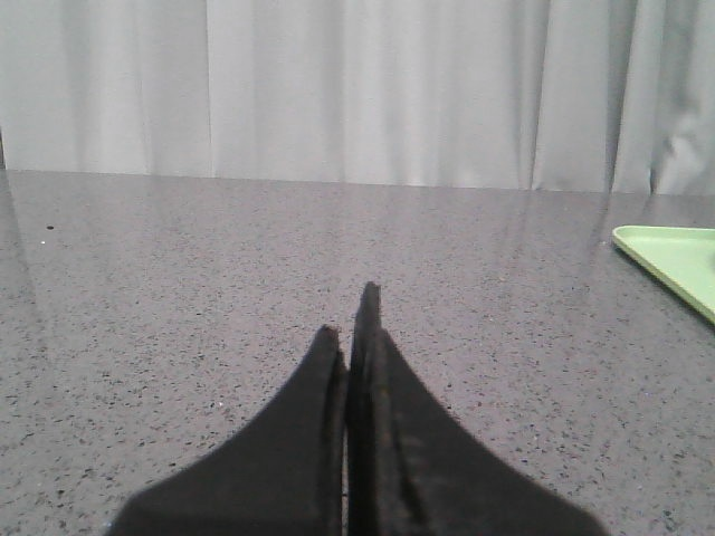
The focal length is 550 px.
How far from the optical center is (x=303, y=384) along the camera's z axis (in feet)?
0.295

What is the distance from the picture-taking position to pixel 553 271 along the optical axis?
46.3 centimetres

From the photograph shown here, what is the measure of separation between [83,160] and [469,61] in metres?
0.539

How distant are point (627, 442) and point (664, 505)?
0.125 ft

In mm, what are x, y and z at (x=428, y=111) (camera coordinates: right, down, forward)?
(93, -176, 729)

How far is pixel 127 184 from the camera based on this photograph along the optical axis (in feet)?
2.320

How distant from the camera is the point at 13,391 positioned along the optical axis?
0.921 feet

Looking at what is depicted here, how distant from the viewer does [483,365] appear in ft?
1.042

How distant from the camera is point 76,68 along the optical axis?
2.361ft

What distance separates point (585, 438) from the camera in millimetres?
260

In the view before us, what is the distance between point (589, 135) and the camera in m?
0.734

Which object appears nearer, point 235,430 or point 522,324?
point 235,430

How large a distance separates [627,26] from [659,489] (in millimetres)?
634

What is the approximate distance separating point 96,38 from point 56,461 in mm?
626

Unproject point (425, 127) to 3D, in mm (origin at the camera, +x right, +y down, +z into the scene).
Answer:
(89, -155, 737)

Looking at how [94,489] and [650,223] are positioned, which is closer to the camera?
[94,489]

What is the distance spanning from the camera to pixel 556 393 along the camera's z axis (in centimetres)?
29.4

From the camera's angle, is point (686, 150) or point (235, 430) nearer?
point (235, 430)

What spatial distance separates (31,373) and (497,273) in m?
0.335

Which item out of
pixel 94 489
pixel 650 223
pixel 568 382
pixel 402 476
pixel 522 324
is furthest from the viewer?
pixel 650 223

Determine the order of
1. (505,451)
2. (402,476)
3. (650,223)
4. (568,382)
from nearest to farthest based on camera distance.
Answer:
(402,476)
(505,451)
(568,382)
(650,223)

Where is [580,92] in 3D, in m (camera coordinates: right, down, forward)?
(0.287, -0.196, 0.714)

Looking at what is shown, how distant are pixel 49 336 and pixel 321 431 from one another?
1.047ft
